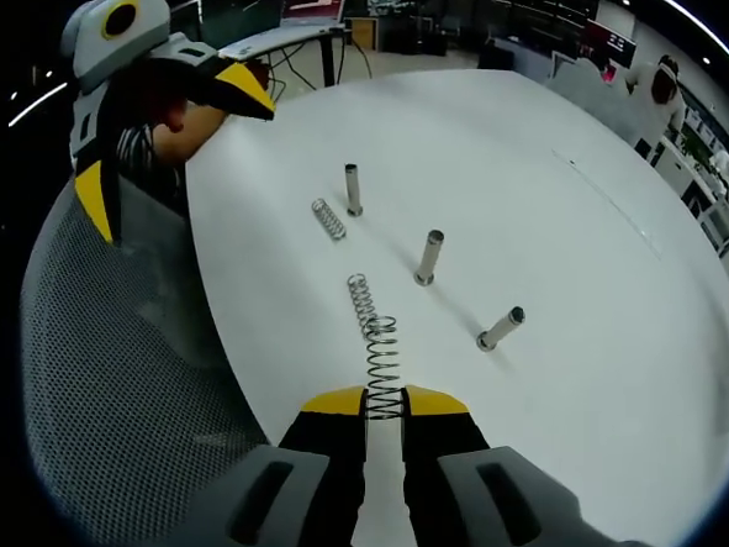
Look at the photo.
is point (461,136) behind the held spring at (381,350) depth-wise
yes
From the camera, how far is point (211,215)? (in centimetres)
Depth: 29.2 centimetres.
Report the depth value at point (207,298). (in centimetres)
Its depth is about 23.0 centimetres.
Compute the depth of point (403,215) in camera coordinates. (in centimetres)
Somewhere near 27.0 centimetres.
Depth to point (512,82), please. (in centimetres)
Roughly 60.9 centimetres.
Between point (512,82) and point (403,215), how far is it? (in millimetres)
Looks like 829 millimetres.
